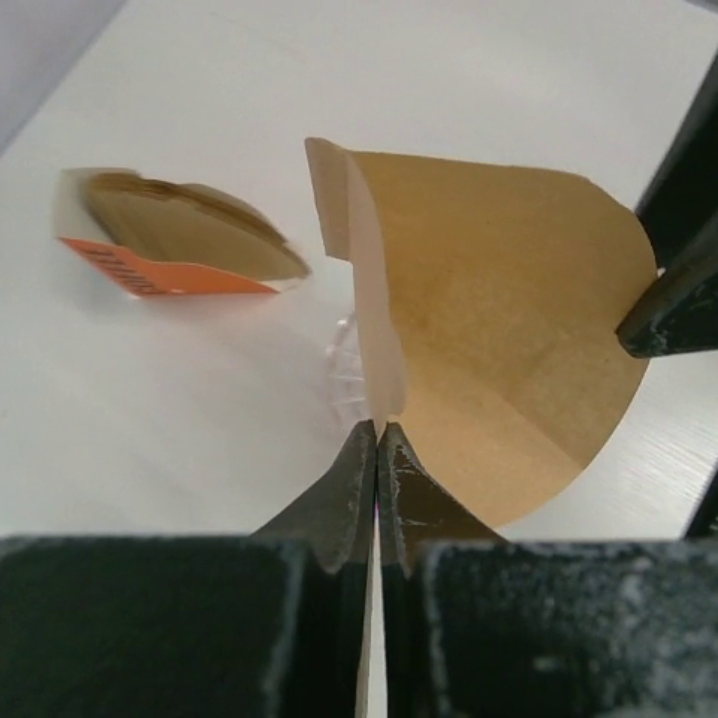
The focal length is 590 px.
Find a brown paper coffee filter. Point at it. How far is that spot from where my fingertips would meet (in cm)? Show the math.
Where the fingertips would meet: pixel (377, 433), depth ≈ 14.9 cm
Brown paper coffee filter: pixel (168, 223), depth ≈ 43.5 cm
Ahead = object depth - fingertip depth = 43.5 - 14.9 = 28.6 cm
Right of the fingertips ≈ -16.0 cm
Down from the fingertips ≈ -12.2 cm
Straight-line distance = √(ahead² + right² + down²) = √(28.6² + (-16.0)² + (-12.2)²) = 35.0 cm
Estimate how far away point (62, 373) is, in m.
0.508
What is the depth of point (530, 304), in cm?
15.7
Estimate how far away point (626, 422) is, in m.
0.456
